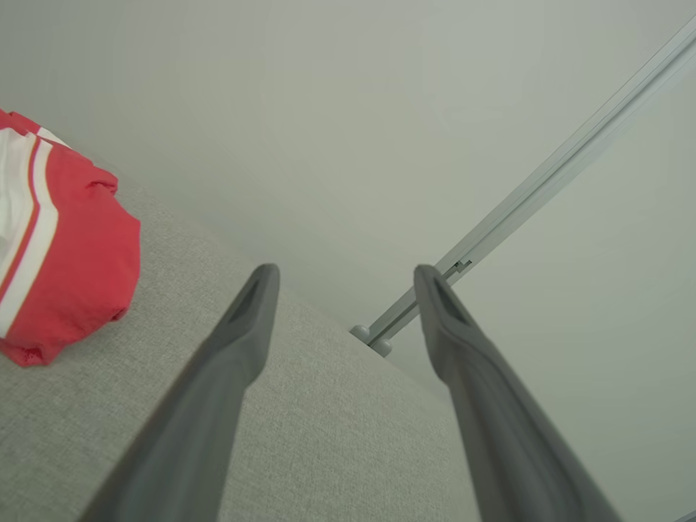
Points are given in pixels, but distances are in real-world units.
The spot at pixel 497,112 and the spot at pixel 391,238 sit about 0.291 m from each other.
The spot at pixel 79,188 and the spot at pixel 612,200 sit about 0.796 m from each other.
The spot at pixel 106,423 and the spot at pixel 48,262 sit about 0.095 m from each other.
The z-distance from the camera to the spot at pixel 79,188 is 0.250 m.
From the look of it, the spot at pixel 497,112 is 0.599 m from the camera.
